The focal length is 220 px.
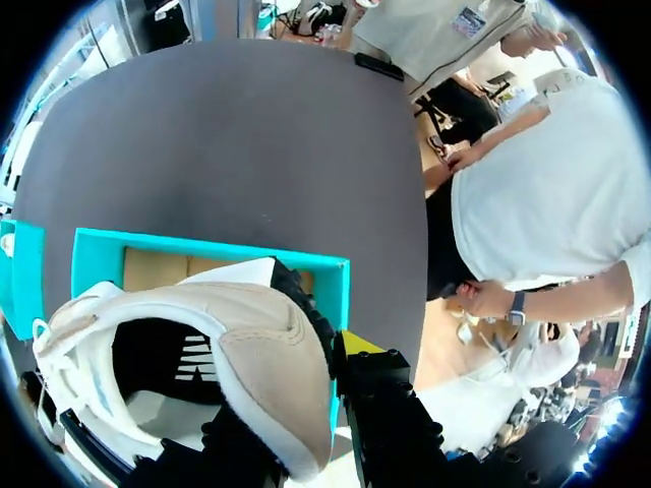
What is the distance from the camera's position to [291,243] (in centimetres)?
35.0

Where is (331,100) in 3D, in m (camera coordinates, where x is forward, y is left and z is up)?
(0.407, -0.017, 0.340)

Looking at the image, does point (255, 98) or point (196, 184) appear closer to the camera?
point (196, 184)

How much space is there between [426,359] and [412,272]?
1214 mm

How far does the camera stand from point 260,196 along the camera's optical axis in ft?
1.137

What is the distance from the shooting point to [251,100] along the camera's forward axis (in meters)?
0.362

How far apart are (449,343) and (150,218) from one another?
1.767 metres

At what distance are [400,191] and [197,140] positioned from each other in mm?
423

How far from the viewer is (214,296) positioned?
71 millimetres

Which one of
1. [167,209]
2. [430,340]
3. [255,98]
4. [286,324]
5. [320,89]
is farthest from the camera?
[430,340]

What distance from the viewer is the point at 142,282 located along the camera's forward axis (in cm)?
27.1

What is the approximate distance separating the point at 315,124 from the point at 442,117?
1.847 m

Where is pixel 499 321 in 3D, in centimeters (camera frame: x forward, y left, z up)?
(151.0, -175.1, -72.4)

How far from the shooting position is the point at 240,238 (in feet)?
1.085

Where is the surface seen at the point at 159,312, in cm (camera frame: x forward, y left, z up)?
(6.2, 6.3, -2.4)

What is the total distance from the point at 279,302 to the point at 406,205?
1.310 ft

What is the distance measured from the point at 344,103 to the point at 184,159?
14.39 inches

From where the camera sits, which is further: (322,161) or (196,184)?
(322,161)

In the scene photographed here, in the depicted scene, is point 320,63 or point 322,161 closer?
point 322,161

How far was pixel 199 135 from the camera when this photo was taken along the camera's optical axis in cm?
32.7

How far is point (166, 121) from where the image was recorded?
30.9cm

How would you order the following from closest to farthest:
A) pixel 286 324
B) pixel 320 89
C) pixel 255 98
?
pixel 286 324
pixel 255 98
pixel 320 89

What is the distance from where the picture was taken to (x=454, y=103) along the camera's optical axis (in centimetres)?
101.7
